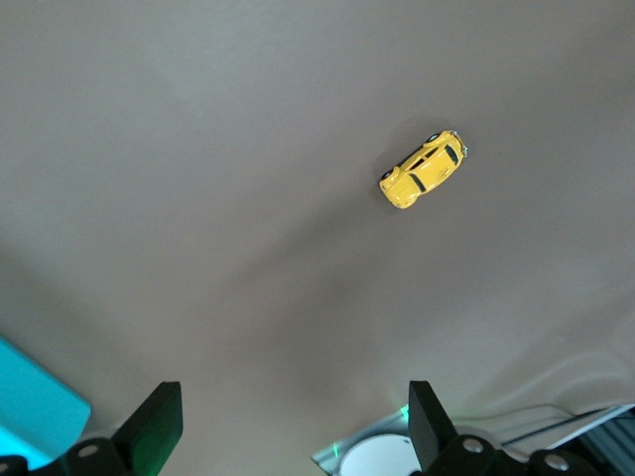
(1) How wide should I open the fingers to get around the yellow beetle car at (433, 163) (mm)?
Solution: approximately 50 millimeters
